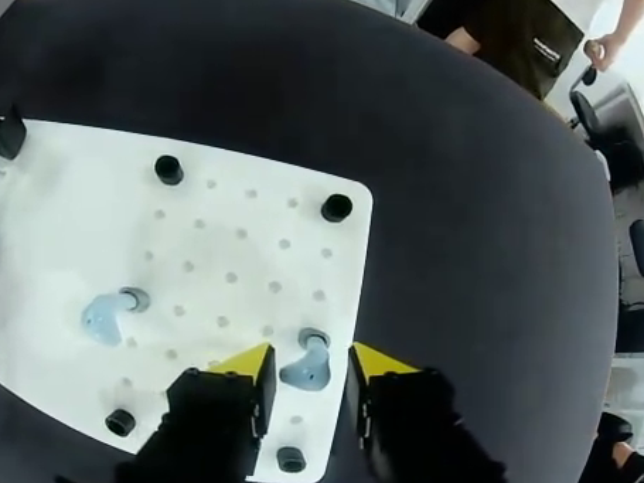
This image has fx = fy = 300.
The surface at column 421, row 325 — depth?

About 152 mm.

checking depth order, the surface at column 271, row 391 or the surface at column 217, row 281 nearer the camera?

It's the surface at column 271, row 391.

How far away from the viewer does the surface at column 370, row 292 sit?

Maybe 148 mm.

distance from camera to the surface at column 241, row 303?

127 mm or so.

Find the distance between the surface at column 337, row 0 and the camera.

About 194 mm.

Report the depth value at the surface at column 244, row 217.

About 135 mm.

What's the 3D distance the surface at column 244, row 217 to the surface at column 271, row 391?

It's about 77 mm.

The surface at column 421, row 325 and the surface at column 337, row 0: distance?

approx 257 mm

